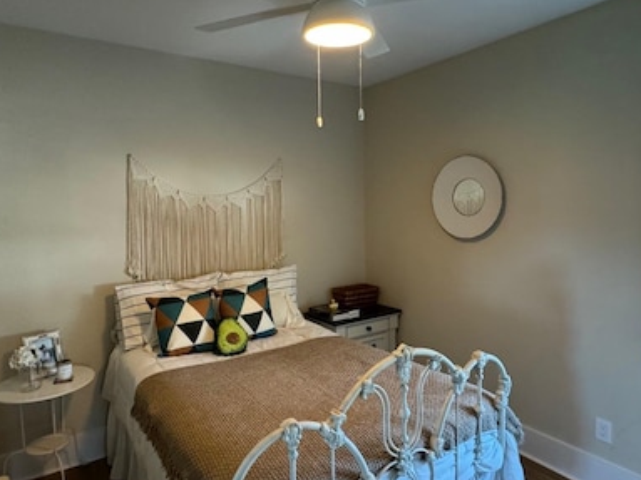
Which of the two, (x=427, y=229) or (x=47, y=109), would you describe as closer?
(x=47, y=109)

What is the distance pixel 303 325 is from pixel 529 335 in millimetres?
1381

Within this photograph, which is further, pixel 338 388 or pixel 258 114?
pixel 258 114

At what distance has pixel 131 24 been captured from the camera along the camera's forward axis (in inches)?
92.6

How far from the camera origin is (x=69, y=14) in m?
2.22

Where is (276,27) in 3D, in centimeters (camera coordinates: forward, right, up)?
(244, -25, 119)

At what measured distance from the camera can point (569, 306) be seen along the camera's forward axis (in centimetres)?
247

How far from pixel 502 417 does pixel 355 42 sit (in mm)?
1604

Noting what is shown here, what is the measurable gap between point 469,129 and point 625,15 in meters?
0.98

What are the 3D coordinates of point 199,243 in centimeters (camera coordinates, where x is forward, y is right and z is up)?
(300, -83, -2)

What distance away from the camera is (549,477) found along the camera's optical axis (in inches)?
99.0

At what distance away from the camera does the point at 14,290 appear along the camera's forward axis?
95.4 inches

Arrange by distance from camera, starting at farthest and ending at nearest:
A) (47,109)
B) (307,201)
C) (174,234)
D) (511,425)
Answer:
(307,201) → (174,234) → (47,109) → (511,425)

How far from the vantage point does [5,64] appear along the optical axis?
2.33 metres

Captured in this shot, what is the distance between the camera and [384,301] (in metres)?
3.75

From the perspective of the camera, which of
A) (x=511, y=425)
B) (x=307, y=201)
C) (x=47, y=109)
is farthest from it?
(x=307, y=201)

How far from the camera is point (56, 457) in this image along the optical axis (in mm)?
2540

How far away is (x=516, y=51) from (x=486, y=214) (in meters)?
0.98

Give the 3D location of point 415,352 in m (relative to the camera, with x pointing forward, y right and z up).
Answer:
(1.58, 0.33, -0.39)

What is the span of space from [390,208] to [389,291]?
0.69 meters

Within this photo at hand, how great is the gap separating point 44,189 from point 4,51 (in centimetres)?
77

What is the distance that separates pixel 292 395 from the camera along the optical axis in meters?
1.93

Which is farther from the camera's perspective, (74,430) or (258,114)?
(258,114)
